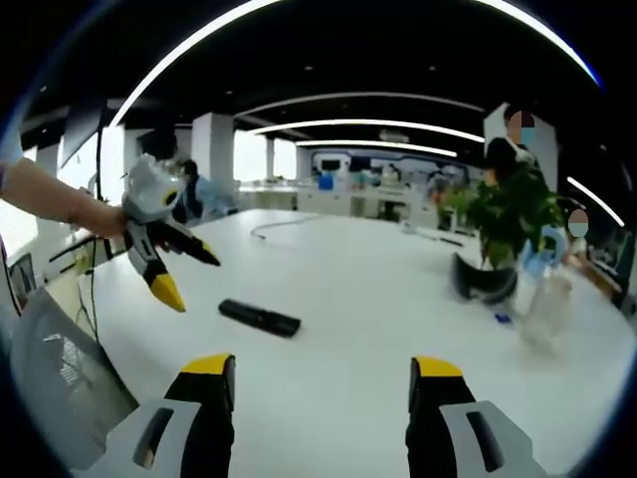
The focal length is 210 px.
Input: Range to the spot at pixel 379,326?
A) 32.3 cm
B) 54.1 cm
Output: A
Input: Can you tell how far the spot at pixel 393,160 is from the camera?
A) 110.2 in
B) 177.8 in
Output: B
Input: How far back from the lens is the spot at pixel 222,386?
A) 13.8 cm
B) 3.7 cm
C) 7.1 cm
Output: C
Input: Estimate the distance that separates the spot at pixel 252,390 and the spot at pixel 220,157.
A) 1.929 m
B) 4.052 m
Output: B
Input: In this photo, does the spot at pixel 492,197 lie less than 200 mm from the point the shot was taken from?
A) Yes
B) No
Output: B
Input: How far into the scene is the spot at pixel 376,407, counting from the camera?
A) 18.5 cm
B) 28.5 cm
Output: A
